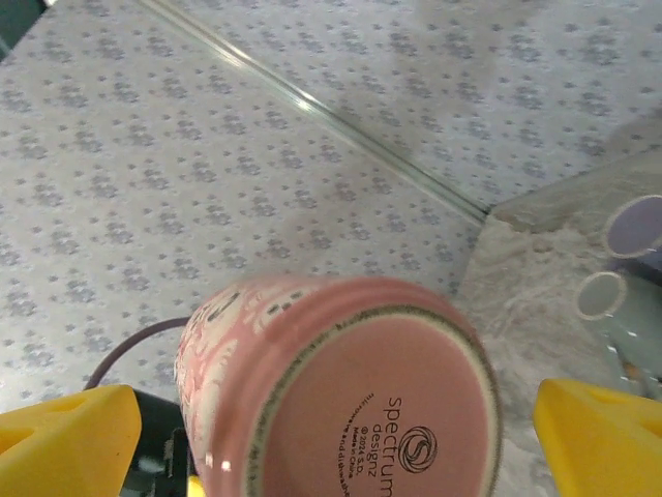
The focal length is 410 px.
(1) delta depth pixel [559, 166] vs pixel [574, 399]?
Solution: 0.61 m
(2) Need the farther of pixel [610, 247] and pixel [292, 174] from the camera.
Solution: Pixel [292, 174]
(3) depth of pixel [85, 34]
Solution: 0.74 m
